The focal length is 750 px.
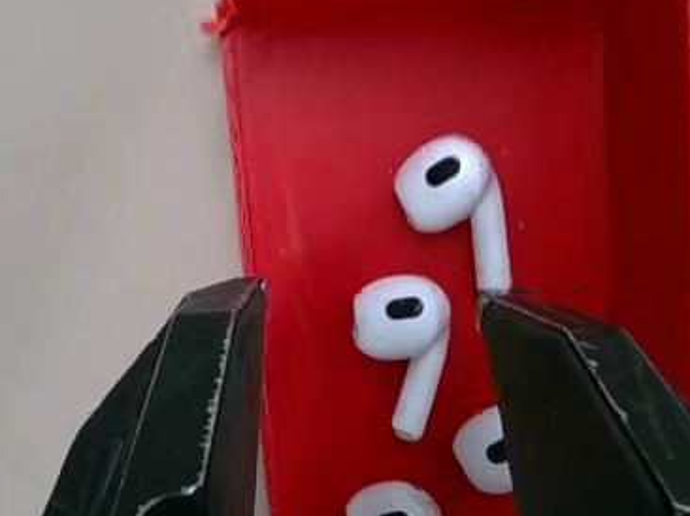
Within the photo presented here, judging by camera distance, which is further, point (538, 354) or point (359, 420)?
point (359, 420)

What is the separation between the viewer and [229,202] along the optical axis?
0.461 feet

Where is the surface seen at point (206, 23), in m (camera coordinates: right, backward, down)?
(-0.025, -0.132, -0.042)

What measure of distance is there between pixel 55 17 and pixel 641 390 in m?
0.12

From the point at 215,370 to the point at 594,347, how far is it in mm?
39

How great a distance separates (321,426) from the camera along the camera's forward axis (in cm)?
14.2

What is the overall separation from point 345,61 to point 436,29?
0.02 meters

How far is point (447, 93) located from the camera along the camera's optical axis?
139 millimetres

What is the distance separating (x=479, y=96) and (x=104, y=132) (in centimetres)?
7.0

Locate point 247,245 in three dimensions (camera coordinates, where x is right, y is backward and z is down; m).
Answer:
(-0.018, -0.138, -0.002)

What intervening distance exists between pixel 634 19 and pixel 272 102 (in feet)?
0.21

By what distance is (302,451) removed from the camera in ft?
0.47

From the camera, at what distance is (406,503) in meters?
0.14

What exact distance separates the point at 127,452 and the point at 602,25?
114 millimetres

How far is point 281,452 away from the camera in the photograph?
143 mm

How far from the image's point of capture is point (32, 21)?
135 millimetres

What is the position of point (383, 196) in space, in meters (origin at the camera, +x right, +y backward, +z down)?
(0.007, -0.140, -0.012)

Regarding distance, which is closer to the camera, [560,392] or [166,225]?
[560,392]

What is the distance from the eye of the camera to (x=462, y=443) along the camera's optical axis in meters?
0.14

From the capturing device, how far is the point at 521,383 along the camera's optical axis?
99 mm

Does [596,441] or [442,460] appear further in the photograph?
[442,460]
